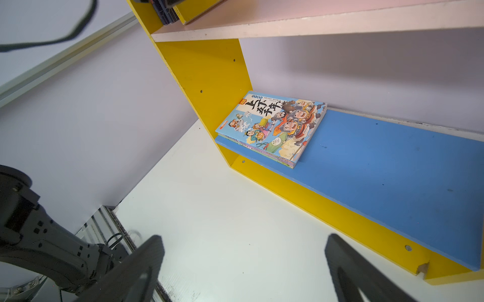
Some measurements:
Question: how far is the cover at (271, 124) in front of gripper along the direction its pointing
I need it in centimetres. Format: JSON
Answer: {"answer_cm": 33.8}

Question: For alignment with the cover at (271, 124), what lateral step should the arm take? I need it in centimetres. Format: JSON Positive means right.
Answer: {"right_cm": 7.0}

